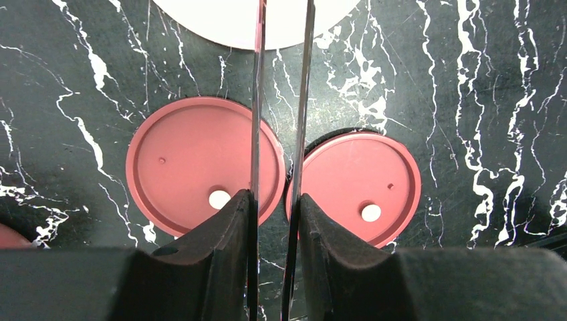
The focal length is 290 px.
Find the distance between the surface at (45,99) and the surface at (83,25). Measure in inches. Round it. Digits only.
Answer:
3
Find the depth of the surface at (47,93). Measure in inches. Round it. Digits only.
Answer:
9
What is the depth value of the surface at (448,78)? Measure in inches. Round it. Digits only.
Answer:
11
